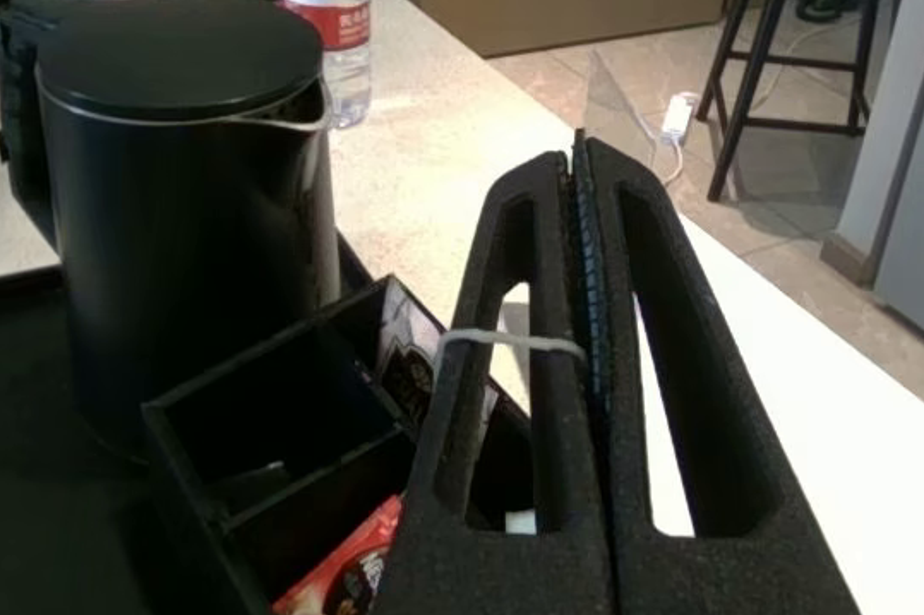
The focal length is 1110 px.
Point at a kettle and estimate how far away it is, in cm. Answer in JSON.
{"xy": [162, 88], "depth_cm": 43.0}
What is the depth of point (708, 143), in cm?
238.5
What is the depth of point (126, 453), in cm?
50.9
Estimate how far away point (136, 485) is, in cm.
50.0
